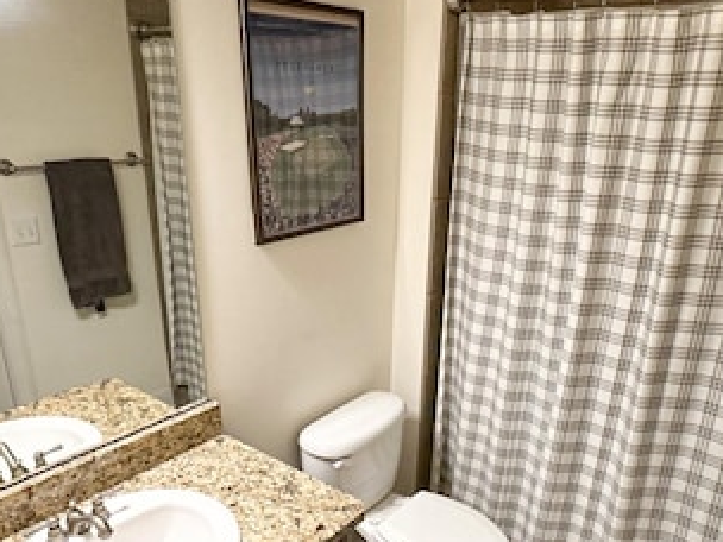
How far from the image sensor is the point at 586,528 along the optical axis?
1.82 m

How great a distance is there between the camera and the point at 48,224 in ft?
3.98

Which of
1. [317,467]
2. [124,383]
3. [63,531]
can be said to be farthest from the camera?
[317,467]

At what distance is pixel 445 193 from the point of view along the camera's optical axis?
203 centimetres

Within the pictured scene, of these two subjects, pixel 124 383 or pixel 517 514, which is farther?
pixel 517 514

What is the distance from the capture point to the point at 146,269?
1371mm

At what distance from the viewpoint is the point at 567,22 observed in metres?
1.63

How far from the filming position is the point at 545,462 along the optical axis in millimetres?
1823

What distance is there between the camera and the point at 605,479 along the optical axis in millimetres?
1742

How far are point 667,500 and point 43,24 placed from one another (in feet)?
6.20

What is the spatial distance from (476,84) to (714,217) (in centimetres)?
75

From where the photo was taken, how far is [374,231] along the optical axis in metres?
1.97

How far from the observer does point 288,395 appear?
179 cm

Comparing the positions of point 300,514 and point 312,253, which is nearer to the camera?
point 300,514

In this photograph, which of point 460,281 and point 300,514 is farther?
point 460,281

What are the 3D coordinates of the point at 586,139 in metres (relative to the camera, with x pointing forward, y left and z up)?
(1.65, -0.60, 0.33)

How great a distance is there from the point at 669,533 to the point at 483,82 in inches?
56.0

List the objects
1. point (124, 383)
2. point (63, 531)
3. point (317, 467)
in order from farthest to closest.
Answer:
point (317, 467) > point (124, 383) > point (63, 531)

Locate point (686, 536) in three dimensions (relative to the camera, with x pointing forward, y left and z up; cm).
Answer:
(164, -94, -77)

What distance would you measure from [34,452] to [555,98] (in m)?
1.53

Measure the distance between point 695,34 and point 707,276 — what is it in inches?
22.1

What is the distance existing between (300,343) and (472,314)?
57 centimetres

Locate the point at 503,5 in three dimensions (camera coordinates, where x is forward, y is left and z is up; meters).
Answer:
(1.99, -0.44, 0.80)
